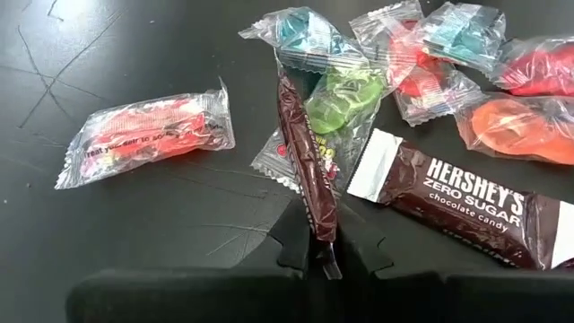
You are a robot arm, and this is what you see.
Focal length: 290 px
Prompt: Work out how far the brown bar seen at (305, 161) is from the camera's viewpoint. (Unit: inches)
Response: The camera sees the brown bar seen at (305, 161) at a depth of 4.0 in.

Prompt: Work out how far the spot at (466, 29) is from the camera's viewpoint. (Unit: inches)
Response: The camera sees the spot at (466, 29) at a depth of 5.0 in.

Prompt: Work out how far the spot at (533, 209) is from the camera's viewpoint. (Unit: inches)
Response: The camera sees the spot at (533, 209) at a depth of 3.9 in.

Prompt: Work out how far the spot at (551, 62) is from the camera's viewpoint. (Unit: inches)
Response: The camera sees the spot at (551, 62) at a depth of 4.7 in.

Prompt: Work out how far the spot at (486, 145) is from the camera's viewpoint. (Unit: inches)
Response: The camera sees the spot at (486, 145) at a depth of 4.4 in.

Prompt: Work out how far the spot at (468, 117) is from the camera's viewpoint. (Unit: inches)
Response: The camera sees the spot at (468, 117) at a depth of 4.6 in.

